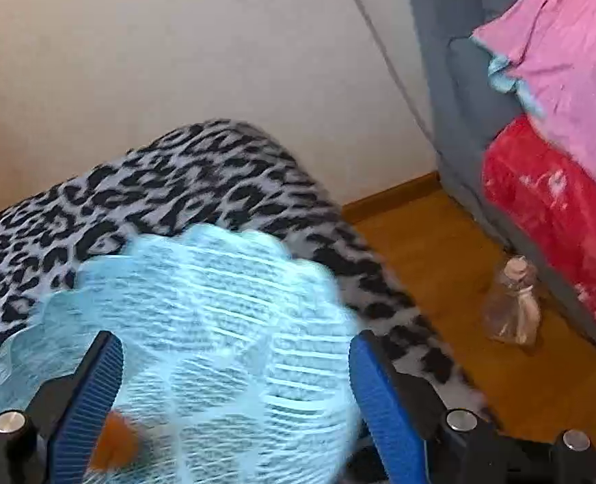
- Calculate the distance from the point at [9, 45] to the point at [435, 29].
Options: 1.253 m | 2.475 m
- 1.253 m
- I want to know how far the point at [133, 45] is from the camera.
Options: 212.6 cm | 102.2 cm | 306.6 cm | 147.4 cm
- 102.2 cm
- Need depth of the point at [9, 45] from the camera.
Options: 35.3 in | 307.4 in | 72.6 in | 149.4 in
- 35.3 in
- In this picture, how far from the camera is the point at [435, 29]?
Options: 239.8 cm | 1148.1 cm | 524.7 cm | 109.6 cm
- 109.6 cm
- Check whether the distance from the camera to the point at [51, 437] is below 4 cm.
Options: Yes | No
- No
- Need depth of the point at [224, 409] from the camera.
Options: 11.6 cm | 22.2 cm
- 22.2 cm
